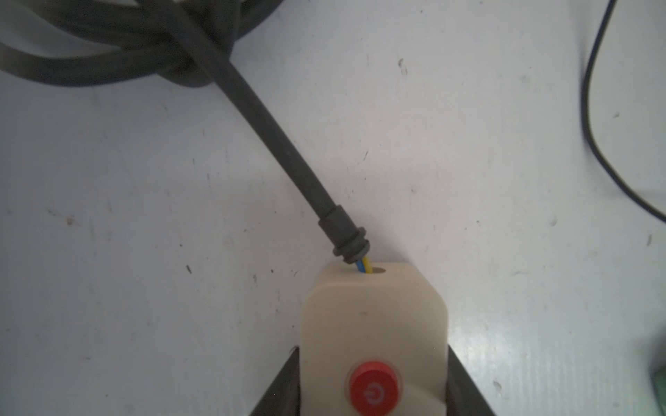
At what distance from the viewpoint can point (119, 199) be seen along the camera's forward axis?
0.093m

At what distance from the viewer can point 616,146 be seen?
11.1 centimetres

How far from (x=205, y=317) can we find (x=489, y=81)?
0.510ft

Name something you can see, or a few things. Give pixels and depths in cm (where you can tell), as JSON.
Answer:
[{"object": "thick black rubber cord", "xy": [274, 144]}, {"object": "round red power button", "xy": [372, 391], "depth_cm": 6.6}]

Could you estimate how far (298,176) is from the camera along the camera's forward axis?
76 mm

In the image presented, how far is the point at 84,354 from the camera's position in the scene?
0.094 metres

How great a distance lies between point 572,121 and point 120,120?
19.4 cm

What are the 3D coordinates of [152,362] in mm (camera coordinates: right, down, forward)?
(-82, 56, 97)

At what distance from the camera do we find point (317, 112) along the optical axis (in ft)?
0.322

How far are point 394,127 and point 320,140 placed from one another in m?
0.032

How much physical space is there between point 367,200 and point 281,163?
40 mm

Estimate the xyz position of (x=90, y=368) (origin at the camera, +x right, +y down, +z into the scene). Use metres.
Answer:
(-0.106, 0.057, 0.095)

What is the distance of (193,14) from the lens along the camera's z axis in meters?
0.074

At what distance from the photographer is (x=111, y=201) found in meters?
0.093

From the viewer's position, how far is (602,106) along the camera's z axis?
0.109m
